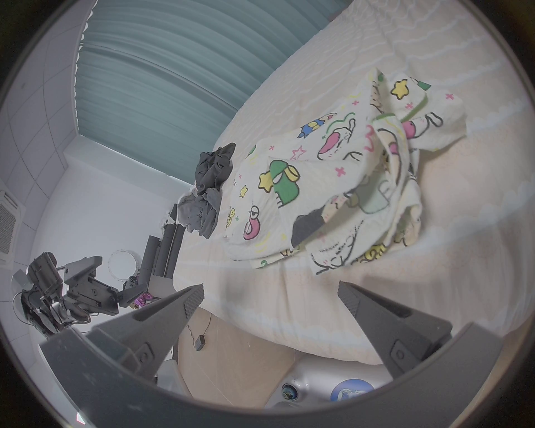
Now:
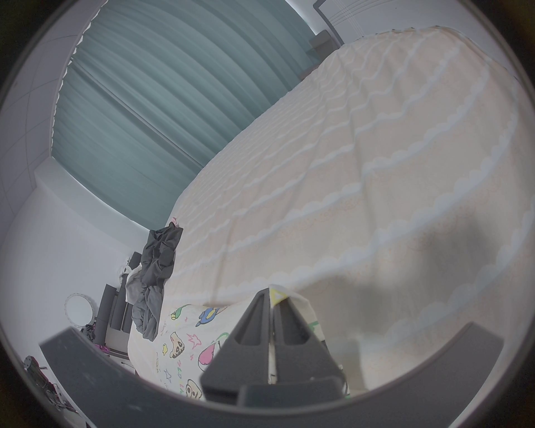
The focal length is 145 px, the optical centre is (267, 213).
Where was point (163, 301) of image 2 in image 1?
[222, 196]
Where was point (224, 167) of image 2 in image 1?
[269, 91]
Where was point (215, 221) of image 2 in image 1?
[278, 111]
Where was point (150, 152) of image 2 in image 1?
[184, 103]
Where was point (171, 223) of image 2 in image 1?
[220, 147]
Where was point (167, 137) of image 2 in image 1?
[199, 86]
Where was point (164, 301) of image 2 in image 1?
[224, 195]
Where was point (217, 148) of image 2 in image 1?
[251, 89]
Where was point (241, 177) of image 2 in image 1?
[296, 81]
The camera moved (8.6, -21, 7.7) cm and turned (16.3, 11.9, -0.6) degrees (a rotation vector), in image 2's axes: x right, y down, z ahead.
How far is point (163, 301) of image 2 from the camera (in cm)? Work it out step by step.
Same point in image 1: (222, 196)
Lens distortion: too large to triangulate
Estimated depth ≈ 36.0 cm
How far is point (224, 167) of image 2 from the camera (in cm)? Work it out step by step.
Same point in image 1: (269, 91)
Lens distortion: too large to triangulate
Estimated depth ≈ 67.4 cm
